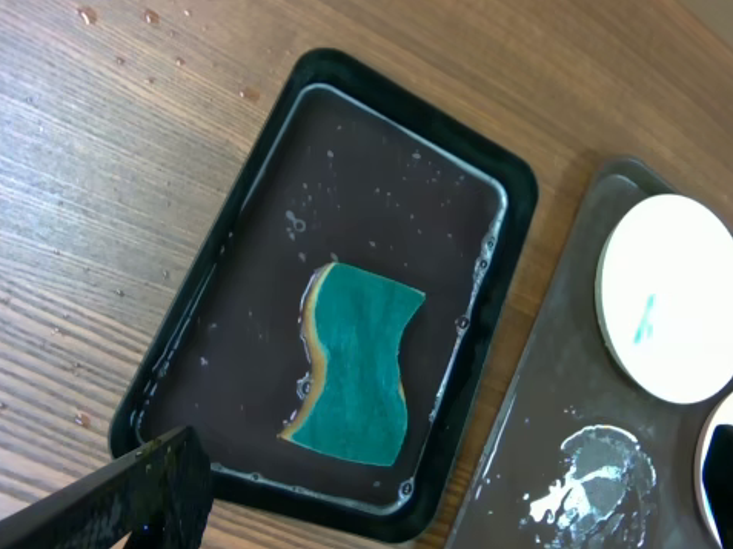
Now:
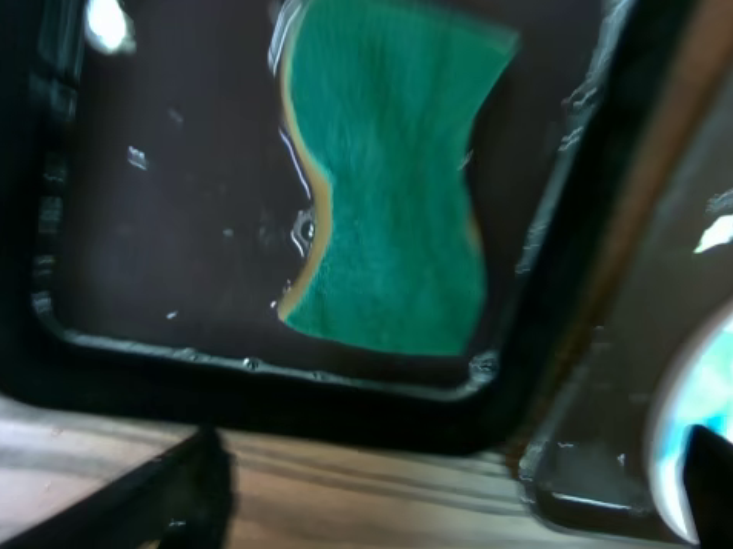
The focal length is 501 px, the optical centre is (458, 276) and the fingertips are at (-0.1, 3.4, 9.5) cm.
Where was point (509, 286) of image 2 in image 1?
[421, 433]
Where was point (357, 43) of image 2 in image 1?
[350, 289]
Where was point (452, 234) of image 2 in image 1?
[391, 389]
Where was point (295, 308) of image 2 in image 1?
[297, 429]
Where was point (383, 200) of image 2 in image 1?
[356, 367]
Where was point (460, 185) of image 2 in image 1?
[396, 362]
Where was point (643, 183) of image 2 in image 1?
[500, 371]
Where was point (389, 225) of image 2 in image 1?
[357, 381]
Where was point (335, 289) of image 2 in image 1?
[323, 417]
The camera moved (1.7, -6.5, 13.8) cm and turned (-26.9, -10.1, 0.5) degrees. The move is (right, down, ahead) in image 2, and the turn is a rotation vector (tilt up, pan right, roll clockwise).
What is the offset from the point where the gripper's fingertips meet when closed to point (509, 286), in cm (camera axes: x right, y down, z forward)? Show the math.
Match in image 1: (421, 433)
Lens distortion: small
With the camera's turn undone = (421, 433) rotated by (26.9, 10.1, -0.5) degrees = (511, 192)
Shift in y = 192 - 286 = -94 px
Pixels from centre = 192 - 276 = -84 px
Depth = (focal length * move down - pixels from centre * move ahead) / shift = (501 * (-6.5) - (-84) * 13.8) / (-94) = (-3256.5 - (-1159.2)) / (-94) = -2097.3 / (-94) = 22.3 cm
Right of the camera = (x - centre x) * depth / focal length = (509 - 458) * 22.3 / 501 = 2.3 cm
Down from the camera = (y - centre y) * depth / focal length = (286 - 276) * 22.3 / 501 = 0.4 cm
Offset = (right, down, depth) - fingertips = (2.3, 0.4, 22.3) - (-0.1, 3.4, 9.5) = (2.4, -3.0, 12.8) cm
Would closing now pinch that exact spot? no
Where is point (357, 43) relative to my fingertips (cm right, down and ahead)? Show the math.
Match in image 1: (350, 289)
Lens distortion: small
With the camera's turn undone = (350, 289) rotated by (26.9, 10.1, -0.5) degrees = (434, 41)
Shift in x = 434 - 357 = 77 px
Pixels from centre = 434 - 458 = -24 px
Depth = (focal length * move right - pixels from centre * move ahead) / shift = (501 * 1.7 - (-24) * 13.8) / 77 = (851.7 - (-331.2)) / 77 = 1182.9 / 77 = 15.4 cm
Right of the camera = (x - centre x) * depth / focal length = (357 - 458) * 15.4 / 501 = -3.1 cm
Down from the camera = (y - centre y) * depth / focal length = (43 - 276) * 15.4 / 501 = -7.2 cm
Offset = (right, down, depth) - fingertips = (-3.1, -7.2, 15.4) - (-0.1, 3.4, 9.5) = (-3.0, -10.6, 5.9) cm
Would closing now pinch that exact spot? no
